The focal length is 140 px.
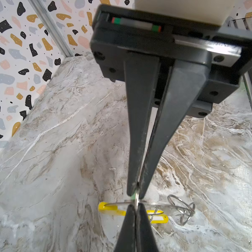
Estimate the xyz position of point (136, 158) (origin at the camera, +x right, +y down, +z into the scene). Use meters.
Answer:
(0.007, 0.019, 0.083)

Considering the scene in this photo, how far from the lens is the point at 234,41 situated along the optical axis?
80 millimetres

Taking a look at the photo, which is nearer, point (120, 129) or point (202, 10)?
point (202, 10)

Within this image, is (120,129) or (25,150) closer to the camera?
(120,129)

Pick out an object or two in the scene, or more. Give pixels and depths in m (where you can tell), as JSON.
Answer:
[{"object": "thin silvery keyring", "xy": [137, 198]}, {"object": "yellow tag", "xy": [158, 218], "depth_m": 0.253}]

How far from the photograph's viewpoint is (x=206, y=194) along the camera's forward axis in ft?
0.820

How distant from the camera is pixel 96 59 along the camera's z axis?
0.100 meters

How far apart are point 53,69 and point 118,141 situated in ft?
1.816

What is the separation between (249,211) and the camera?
0.219 m

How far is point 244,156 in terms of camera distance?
0.867 feet

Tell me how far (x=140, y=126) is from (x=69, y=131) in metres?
0.408

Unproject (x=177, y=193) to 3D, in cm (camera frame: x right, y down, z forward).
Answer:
(10.3, 12.4, 26.6)

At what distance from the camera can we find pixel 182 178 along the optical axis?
0.913 feet

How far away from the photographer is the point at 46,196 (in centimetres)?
34.8

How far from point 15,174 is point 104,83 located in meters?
0.377

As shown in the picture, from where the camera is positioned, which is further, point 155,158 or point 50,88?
point 50,88

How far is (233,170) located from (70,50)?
32.67 inches

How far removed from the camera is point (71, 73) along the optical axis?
63.1 centimetres
